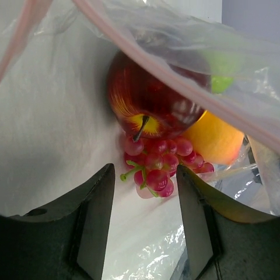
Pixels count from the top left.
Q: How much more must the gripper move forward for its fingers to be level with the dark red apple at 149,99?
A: 3.9 cm
